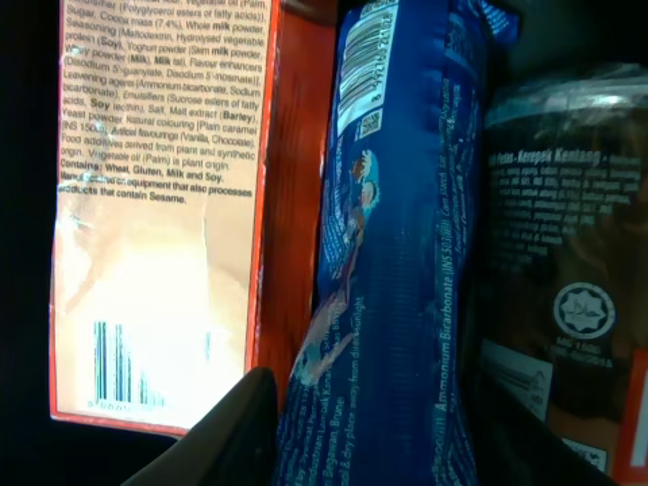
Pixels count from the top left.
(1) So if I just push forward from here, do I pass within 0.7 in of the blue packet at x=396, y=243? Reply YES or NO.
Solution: NO
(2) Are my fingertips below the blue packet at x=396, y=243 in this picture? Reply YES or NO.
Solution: YES
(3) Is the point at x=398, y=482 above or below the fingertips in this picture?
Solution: below
